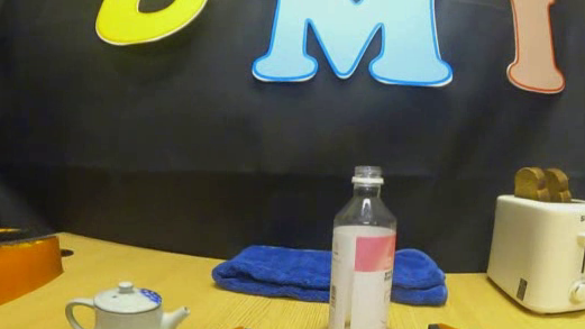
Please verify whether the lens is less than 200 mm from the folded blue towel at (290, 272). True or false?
False
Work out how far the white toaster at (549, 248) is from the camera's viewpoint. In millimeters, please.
327
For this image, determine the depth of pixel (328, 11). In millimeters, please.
600
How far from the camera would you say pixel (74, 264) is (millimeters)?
501
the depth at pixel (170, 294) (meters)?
0.430
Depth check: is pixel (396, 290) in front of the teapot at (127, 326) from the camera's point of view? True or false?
False
